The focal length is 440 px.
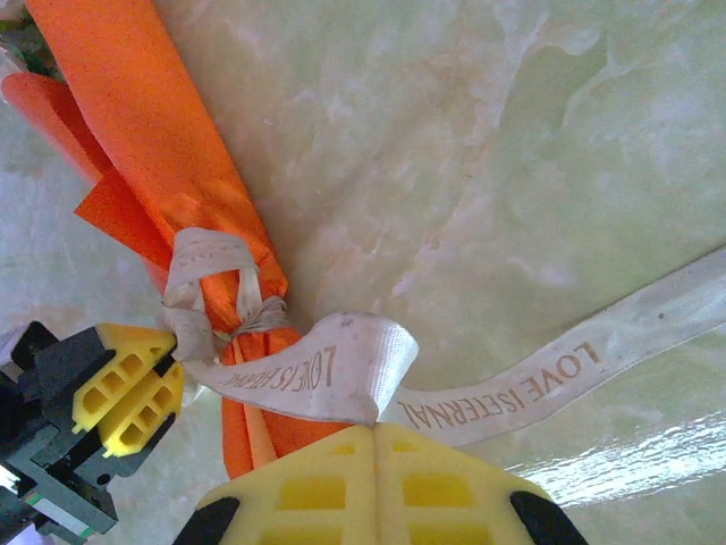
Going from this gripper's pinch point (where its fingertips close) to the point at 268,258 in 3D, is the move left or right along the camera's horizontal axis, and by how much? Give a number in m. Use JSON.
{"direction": "left", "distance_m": 0.057}

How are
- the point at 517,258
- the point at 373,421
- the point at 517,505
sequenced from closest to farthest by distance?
the point at 517,505
the point at 373,421
the point at 517,258

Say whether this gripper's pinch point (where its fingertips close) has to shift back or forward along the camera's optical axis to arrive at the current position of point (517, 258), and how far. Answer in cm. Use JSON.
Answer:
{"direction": "forward", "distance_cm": 10.5}

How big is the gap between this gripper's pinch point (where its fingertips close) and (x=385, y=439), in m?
0.012

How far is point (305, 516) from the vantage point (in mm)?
60

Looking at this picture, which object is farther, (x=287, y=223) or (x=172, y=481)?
(x=172, y=481)

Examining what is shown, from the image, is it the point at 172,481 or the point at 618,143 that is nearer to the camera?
the point at 618,143

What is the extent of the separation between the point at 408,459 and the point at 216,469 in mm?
341

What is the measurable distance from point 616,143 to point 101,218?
0.768 feet

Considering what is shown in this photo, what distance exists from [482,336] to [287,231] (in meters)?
0.132

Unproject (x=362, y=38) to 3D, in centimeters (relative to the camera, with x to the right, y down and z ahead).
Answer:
(-0.2, -11.8, 22.0)

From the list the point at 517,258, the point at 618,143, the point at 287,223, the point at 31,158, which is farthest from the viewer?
the point at 31,158

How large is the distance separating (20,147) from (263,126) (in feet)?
1.160

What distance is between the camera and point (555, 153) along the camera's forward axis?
18.2 cm

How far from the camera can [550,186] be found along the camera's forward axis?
18.5 cm

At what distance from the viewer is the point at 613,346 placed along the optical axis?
18.3 centimetres

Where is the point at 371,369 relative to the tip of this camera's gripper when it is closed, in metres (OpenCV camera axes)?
(0.000, -0.014, 0.011)

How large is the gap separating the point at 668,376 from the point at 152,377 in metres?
0.241

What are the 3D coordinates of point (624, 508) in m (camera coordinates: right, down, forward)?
(0.113, 0.103, 0.191)

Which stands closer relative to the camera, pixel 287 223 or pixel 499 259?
pixel 499 259

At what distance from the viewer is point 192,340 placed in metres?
0.221

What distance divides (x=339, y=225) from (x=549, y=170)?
4.44 inches

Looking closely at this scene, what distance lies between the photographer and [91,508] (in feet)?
0.684

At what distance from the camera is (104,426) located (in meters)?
0.215

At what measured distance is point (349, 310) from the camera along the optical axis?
25.6cm

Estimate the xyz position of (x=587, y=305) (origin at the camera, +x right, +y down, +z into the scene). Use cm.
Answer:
(9.3, 1.4, 18.5)

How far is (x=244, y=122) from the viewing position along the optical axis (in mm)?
274
